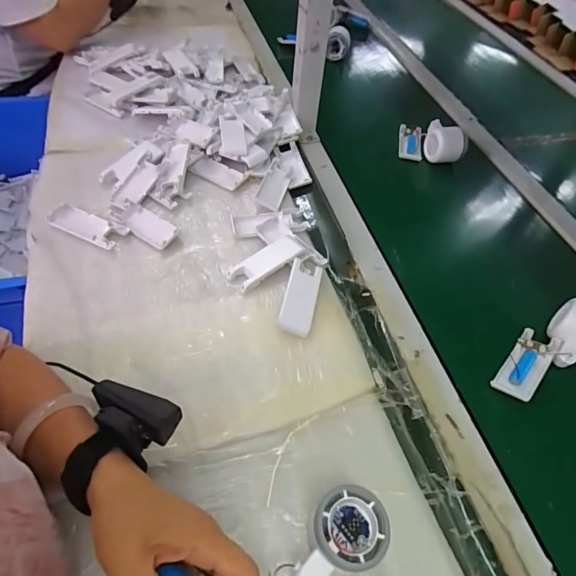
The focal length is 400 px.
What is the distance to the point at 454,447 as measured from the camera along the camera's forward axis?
0.402 metres

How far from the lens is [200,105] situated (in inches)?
27.72

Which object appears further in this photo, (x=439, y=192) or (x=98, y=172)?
(x=439, y=192)

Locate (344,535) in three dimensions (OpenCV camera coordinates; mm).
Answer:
(43, 190, 306)

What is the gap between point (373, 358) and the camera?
451mm

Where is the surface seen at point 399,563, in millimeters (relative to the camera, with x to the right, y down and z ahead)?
(95, 235, 340)

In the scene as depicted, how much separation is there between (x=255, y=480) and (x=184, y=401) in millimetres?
102

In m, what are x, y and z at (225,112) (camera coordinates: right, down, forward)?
(-0.104, -0.291, 0.661)

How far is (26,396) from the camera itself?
37.5 cm

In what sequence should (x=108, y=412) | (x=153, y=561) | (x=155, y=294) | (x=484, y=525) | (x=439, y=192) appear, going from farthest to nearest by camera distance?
(x=439, y=192)
(x=155, y=294)
(x=484, y=525)
(x=108, y=412)
(x=153, y=561)

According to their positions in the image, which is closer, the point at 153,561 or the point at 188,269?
the point at 153,561

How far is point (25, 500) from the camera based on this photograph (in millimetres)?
257

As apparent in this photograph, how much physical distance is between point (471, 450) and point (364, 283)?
22.0cm

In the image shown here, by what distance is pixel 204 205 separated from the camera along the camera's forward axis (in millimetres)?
580

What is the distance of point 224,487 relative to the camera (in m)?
0.361

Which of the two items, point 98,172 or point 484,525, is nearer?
point 484,525

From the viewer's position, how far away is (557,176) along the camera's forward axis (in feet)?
2.835

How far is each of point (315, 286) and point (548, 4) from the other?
125.0 cm

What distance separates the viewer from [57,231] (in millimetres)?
527

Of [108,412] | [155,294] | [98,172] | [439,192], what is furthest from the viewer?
[439,192]

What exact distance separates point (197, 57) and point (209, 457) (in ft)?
2.567

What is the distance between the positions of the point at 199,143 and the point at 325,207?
0.730ft

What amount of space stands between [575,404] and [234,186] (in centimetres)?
68.2
